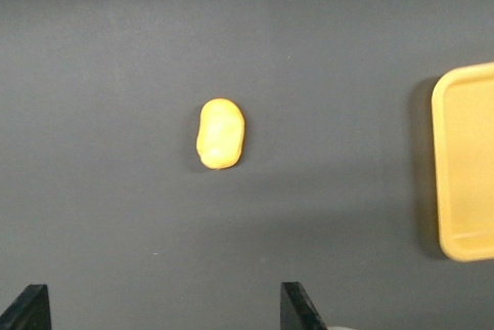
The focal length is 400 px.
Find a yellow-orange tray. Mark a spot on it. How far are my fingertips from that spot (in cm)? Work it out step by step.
Where the fingertips would meet: at (166, 309), depth ≈ 16.4 cm
Yellow-orange tray: at (473, 98), depth ≈ 53.3 cm
Ahead = object depth − fingertip depth = 53.3 − 16.4 = 36.9 cm
Right of the fingertips ≈ 39.2 cm
Down from the fingertips ≈ -14.4 cm
Total distance = √(ahead² + right² + down²) = √(36.9² + 39.2² + (-14.4)²) = 55.7 cm
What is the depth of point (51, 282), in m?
0.61
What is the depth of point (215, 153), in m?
0.53
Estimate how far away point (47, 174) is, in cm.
58.1
